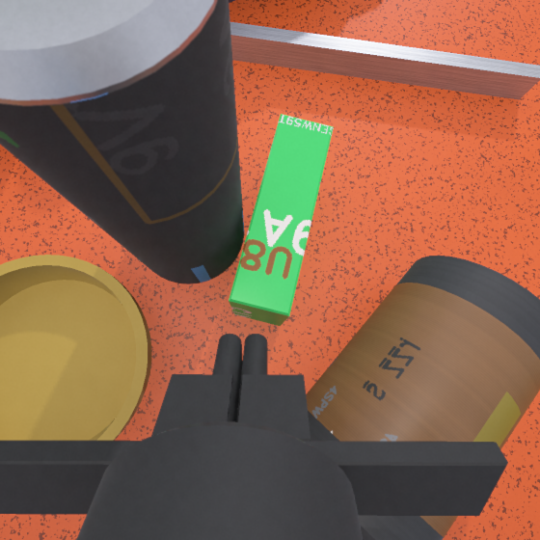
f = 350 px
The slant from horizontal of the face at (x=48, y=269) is 81 deg.
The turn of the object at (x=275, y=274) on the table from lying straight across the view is 76 deg.
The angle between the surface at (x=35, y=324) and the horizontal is 0 deg.
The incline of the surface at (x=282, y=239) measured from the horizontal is 0 deg.
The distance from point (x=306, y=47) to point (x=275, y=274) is 139 mm.
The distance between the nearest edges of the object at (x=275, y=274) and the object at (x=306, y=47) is 67 mm.
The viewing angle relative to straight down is 14 deg.
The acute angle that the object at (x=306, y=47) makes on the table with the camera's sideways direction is 7 deg.
